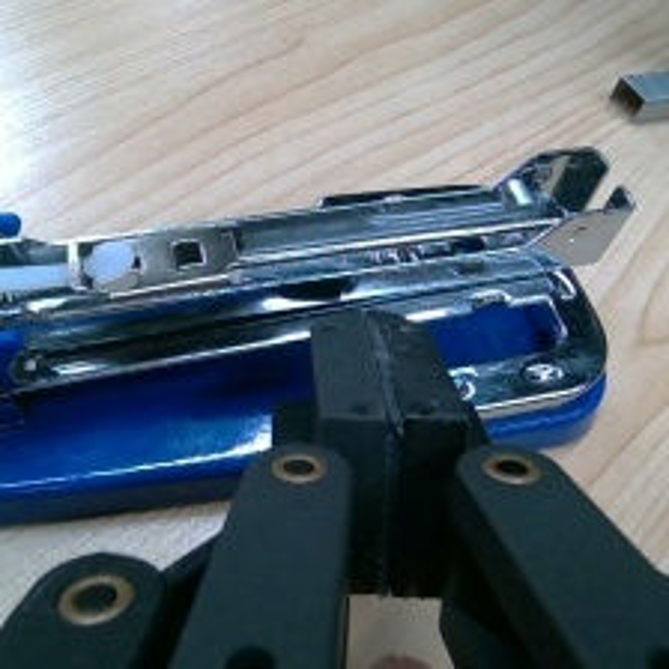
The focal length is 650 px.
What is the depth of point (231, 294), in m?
0.100
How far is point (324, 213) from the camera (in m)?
0.109
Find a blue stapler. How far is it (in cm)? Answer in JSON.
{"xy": [64, 371], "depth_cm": 10.0}
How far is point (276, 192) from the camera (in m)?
0.158
